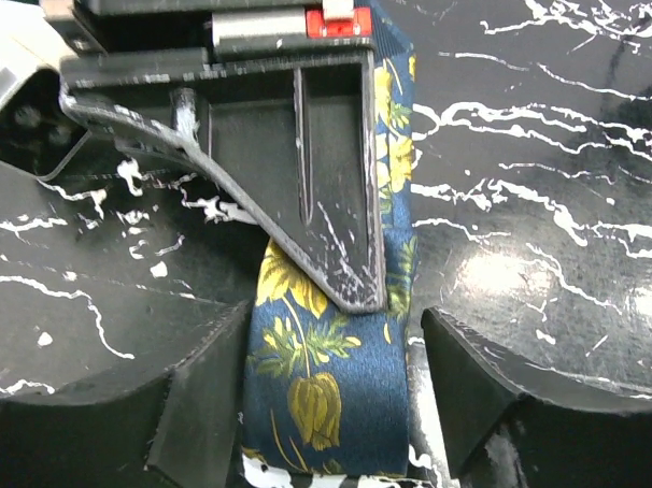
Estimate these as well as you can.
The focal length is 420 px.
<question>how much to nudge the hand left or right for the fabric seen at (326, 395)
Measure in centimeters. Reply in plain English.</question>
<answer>For the fabric: 0.3 centimetres left.</answer>
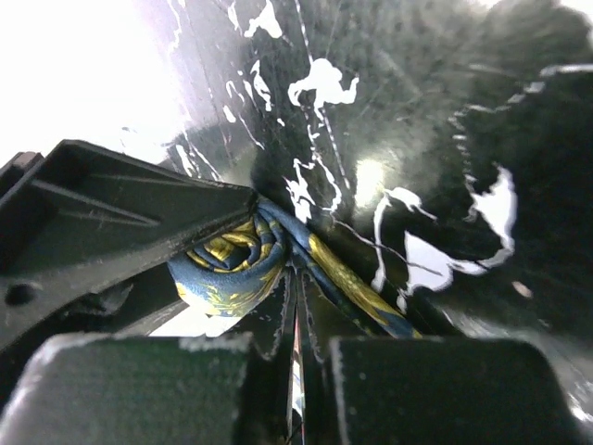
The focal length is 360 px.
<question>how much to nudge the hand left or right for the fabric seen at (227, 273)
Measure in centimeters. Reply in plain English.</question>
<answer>For the fabric: 2.4 centimetres left.</answer>
